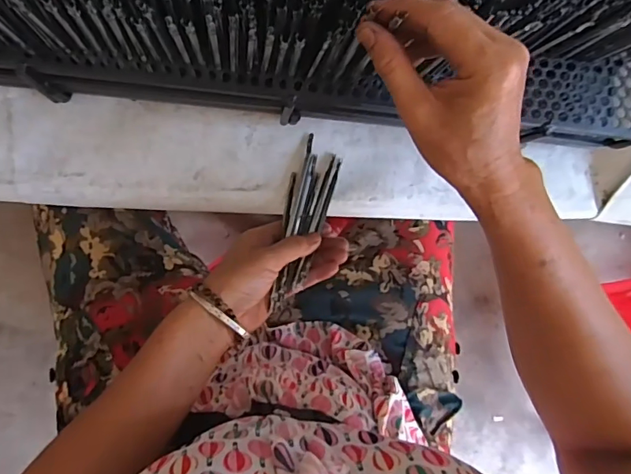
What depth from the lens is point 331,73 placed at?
35.3cm

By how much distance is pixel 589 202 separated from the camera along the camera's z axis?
496 mm

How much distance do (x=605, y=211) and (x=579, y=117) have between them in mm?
144

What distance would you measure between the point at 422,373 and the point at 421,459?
8.19 inches

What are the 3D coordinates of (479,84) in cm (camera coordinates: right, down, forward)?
(8.3, -7.9, 23.5)

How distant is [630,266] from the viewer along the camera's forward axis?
4.023 ft

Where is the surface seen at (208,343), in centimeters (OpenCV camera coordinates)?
(-8.4, 8.0, 36.1)

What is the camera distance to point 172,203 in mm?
424

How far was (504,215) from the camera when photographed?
28.1 cm

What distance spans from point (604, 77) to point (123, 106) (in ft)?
1.406

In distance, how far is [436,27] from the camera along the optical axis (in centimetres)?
23.7

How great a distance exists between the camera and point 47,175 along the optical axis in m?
0.398

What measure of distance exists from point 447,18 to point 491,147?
74 mm

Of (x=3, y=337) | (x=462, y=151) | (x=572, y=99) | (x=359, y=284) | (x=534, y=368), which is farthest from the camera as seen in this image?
(x=3, y=337)

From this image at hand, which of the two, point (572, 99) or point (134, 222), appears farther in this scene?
point (134, 222)

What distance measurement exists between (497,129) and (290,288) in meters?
0.221

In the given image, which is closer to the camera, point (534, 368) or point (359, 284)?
point (534, 368)

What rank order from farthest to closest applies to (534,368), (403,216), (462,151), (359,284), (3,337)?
(3,337)
(359,284)
(403,216)
(534,368)
(462,151)

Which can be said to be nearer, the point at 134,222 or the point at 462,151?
the point at 462,151

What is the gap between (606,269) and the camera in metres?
1.259

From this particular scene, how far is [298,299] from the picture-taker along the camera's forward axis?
50.1 centimetres

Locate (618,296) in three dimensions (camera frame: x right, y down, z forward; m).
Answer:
(0.641, 0.119, 1.051)
